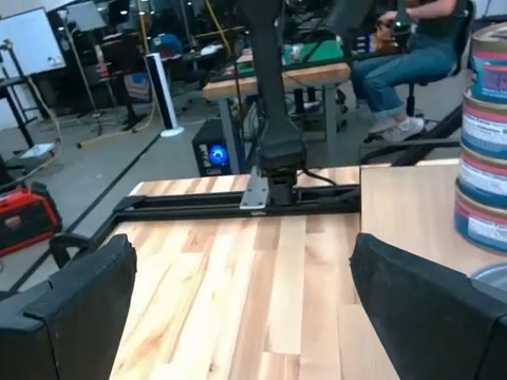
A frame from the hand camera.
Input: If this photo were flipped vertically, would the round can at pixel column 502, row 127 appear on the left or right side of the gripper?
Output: right
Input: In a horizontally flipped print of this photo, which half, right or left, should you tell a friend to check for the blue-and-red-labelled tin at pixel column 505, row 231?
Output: left
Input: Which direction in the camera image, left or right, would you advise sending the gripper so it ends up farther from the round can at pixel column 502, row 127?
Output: left
